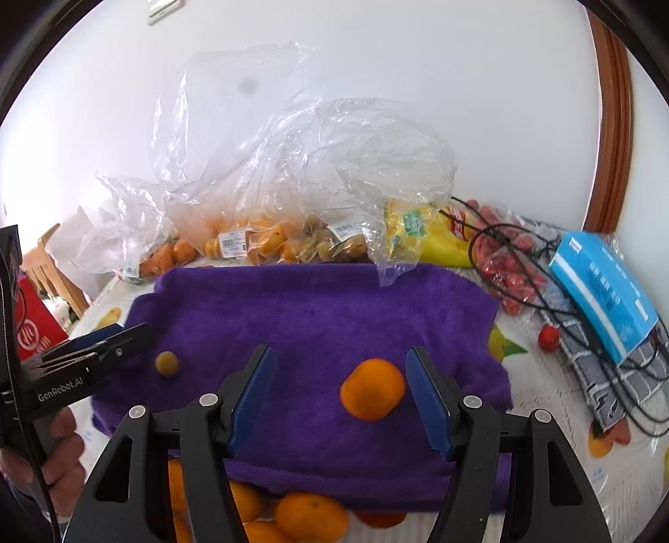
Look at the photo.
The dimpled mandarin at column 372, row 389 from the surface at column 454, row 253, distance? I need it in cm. 20.1 cm.
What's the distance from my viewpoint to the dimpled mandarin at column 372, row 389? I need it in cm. 15.2 cm.
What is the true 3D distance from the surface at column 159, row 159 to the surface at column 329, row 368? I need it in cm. 49.2 cm.
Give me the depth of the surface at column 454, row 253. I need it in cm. 28.2 cm.
